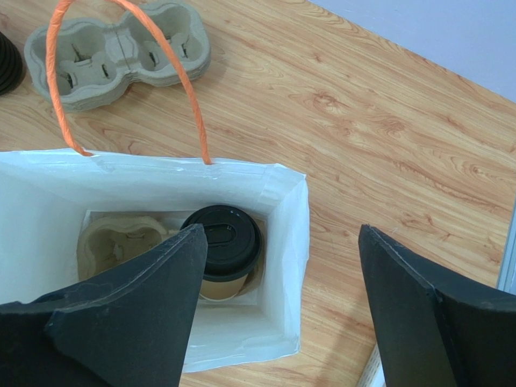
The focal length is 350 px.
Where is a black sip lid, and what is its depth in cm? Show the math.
Location: (232, 231)
Edge pixels: (210, 206), (241, 276)
Apparent size = √((241 − 210)² + (276 − 206)²) = 77 px
Real size ≈ 8.2 cm
Distance from the camera = focal length × real size ÷ apparent size = 350 × 8.2 ÷ 77 = 37.3 cm
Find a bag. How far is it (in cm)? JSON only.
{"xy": [27, 196], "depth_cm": 26.7}
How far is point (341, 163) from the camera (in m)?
0.529
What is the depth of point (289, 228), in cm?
24.5
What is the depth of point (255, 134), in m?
0.510
